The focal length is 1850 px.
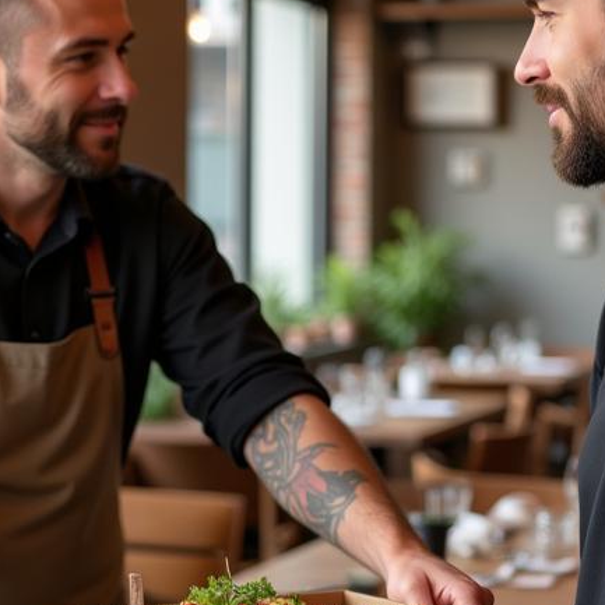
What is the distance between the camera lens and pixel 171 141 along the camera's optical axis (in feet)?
24.6

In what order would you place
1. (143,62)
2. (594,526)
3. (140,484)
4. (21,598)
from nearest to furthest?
(594,526) → (21,598) → (140,484) → (143,62)

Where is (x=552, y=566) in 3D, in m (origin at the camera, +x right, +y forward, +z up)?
(0.54, 4.03, -0.58)

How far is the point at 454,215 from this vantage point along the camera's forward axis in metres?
10.4

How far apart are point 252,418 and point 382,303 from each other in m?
7.36

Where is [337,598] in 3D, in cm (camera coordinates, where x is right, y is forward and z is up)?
(4, 189, -30)

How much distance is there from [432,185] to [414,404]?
3.27m

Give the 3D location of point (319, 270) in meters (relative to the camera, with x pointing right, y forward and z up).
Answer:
(0.09, 10.20, 0.18)

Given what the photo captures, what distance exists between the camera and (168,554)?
3.87m

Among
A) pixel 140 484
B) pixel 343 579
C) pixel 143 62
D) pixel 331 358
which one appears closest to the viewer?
pixel 343 579

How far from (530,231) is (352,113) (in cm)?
117

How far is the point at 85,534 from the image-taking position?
8.39ft

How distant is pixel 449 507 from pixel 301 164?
583 centimetres

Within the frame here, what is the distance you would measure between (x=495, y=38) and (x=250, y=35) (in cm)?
171

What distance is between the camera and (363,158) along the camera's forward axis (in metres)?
10.1

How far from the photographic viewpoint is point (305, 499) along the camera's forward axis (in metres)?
2.44

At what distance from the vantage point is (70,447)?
8.33ft

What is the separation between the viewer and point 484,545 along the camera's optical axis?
419cm

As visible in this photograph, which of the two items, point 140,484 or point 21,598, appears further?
point 140,484

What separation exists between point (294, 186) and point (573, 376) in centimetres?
214

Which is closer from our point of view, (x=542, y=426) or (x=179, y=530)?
(x=179, y=530)

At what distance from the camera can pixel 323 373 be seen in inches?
343

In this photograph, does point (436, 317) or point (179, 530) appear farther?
point (436, 317)
